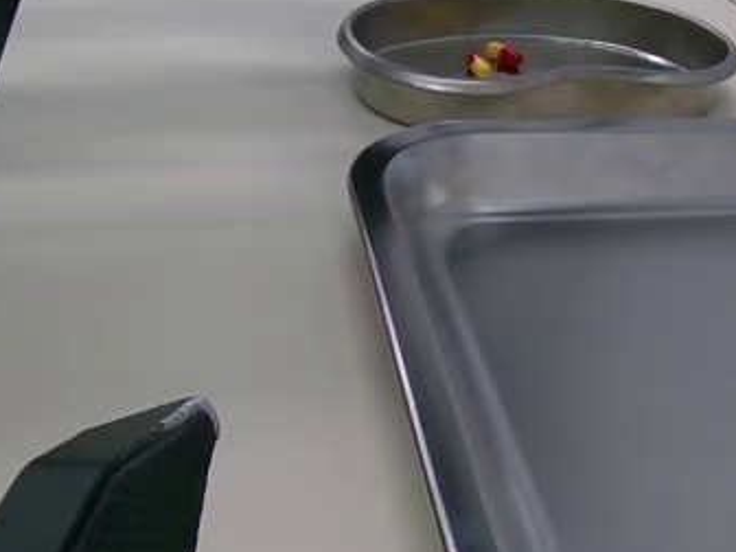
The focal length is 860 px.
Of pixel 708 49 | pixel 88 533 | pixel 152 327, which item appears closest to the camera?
pixel 88 533

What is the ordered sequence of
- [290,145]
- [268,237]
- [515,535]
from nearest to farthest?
1. [515,535]
2. [268,237]
3. [290,145]

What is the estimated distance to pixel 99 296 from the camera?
0.832 feet

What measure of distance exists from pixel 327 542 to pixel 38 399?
8.6cm

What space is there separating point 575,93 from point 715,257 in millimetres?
91

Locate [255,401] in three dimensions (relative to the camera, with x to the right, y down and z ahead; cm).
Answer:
(-2.8, 3.2, 21.8)

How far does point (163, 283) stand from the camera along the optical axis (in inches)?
10.23

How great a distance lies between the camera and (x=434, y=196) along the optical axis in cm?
28.2

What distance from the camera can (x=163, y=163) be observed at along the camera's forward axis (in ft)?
1.049

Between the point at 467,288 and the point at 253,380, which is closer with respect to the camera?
the point at 253,380

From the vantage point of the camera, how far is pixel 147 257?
10.66 inches

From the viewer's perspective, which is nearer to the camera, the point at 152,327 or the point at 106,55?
the point at 152,327

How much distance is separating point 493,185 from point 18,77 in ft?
0.692

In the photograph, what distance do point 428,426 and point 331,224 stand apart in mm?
124

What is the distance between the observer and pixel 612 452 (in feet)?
0.665

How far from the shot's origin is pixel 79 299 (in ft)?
0.832

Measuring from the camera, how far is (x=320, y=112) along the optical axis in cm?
36.0

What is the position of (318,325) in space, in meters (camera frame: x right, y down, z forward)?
(-0.014, 0.014, 0.244)

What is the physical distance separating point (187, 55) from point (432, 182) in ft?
0.562

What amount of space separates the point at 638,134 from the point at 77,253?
0.187 metres

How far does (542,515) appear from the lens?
186mm

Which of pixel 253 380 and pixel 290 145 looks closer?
pixel 253 380

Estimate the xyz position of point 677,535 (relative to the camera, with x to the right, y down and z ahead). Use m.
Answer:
(0.069, 0.058, 0.182)
